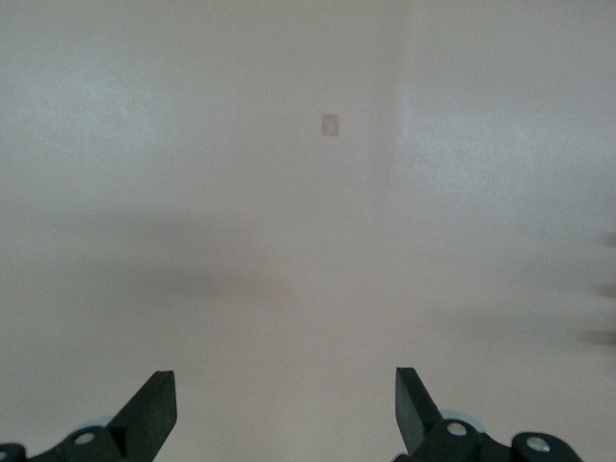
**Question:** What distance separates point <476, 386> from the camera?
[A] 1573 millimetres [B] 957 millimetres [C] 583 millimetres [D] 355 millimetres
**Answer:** C

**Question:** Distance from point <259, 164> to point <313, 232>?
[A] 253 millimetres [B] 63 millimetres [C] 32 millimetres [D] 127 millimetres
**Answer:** D

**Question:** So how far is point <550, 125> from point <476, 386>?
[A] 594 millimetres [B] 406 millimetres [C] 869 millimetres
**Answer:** B

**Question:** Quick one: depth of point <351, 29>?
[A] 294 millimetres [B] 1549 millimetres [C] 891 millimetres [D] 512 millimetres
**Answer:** D

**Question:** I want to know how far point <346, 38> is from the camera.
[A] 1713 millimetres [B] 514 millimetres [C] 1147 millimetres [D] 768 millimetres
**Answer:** B

